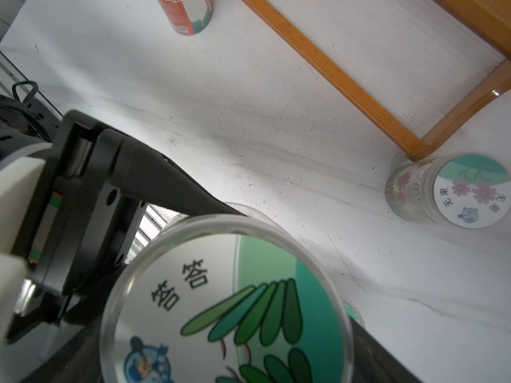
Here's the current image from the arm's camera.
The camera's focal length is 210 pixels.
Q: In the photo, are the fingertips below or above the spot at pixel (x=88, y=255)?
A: below
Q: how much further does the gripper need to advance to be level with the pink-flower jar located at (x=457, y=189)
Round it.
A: roughly 15cm
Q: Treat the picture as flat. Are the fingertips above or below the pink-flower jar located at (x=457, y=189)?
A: below
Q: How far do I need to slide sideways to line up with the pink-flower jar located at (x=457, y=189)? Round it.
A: right by 26cm
